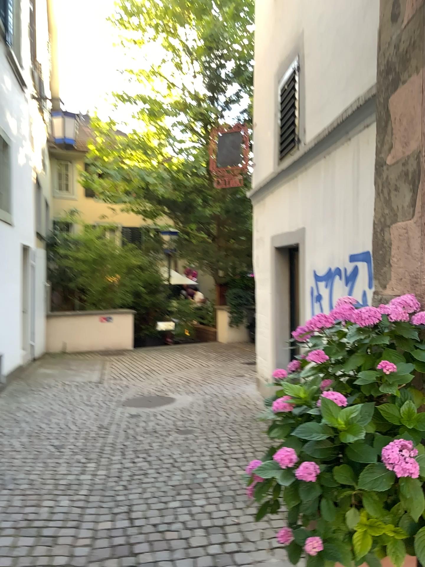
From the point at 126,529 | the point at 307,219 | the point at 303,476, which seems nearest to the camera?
the point at 303,476

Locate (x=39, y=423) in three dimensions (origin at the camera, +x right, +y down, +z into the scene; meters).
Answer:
(-1.75, 1.48, 4.82)

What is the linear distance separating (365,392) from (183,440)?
293 cm

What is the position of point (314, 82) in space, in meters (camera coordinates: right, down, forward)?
(0.98, -1.87, 4.53)

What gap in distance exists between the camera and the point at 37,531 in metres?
2.71

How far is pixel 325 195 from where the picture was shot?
13.6 feet

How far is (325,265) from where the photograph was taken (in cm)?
414

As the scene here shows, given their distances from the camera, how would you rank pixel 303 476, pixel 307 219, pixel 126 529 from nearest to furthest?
pixel 303 476 → pixel 126 529 → pixel 307 219

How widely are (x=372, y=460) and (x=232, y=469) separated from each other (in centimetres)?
219

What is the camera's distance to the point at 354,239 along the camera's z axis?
349 cm

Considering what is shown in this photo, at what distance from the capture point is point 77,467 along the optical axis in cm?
367

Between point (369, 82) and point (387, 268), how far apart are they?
4.95 ft

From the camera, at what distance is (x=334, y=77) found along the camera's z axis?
392cm

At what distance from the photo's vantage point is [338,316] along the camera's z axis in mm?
1874

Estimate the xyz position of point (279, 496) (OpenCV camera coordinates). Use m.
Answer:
(0.26, 0.85, 1.84)

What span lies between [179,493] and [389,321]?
2129 millimetres

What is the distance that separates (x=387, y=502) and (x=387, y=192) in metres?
1.40

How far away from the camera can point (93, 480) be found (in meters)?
3.42

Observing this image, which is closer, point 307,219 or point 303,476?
point 303,476

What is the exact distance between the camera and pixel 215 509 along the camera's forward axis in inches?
115

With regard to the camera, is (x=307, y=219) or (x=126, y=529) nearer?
(x=126, y=529)

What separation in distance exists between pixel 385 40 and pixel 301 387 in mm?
1687
